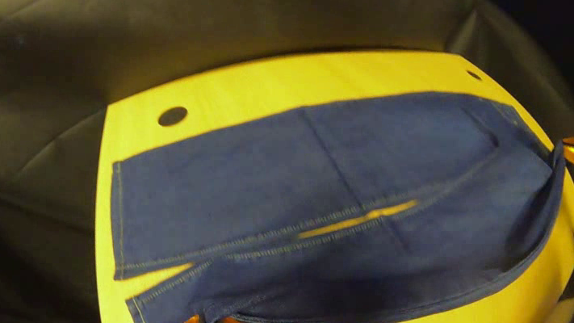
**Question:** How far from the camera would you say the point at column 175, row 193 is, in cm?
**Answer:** 31.8 cm.

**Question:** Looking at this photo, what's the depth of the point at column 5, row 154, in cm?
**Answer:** 33.6 cm.

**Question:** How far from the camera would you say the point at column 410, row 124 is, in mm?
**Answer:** 410 mm.

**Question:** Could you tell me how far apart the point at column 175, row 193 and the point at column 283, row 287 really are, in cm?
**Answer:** 19.9 cm.

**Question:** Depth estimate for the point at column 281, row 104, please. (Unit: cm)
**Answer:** 44.2 cm.

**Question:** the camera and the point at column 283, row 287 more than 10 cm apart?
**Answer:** Yes.

